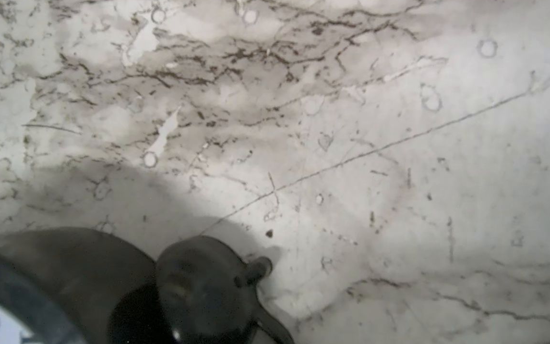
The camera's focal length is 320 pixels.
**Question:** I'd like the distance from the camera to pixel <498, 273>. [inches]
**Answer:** 3.5 in.

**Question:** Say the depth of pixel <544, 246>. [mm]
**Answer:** 89 mm.

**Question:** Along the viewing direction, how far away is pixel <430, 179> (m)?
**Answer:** 0.096 m.

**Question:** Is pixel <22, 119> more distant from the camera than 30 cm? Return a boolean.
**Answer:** False

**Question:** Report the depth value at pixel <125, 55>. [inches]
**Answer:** 4.6 in.

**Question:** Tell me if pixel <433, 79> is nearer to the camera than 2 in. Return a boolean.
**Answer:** False

